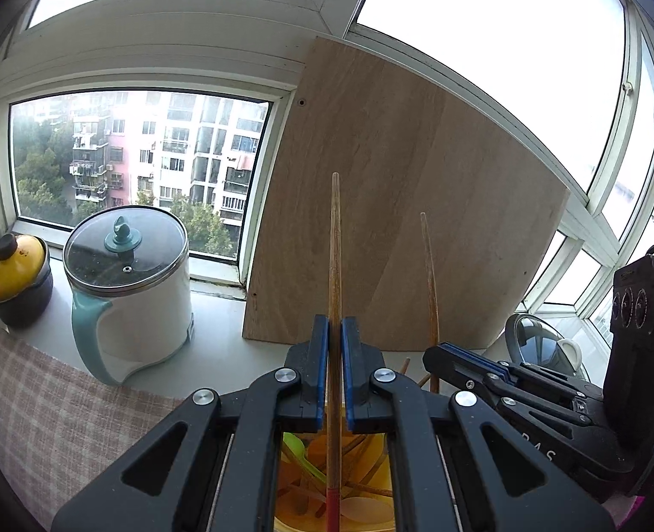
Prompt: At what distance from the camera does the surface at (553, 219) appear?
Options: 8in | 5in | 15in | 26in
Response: 15in

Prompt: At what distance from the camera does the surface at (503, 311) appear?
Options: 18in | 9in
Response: 18in

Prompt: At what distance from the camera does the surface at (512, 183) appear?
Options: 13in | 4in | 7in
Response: 13in

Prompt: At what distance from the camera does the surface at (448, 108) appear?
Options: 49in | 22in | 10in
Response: 10in

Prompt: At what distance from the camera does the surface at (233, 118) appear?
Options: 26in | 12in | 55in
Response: 12in

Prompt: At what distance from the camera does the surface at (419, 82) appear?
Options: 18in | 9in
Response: 9in

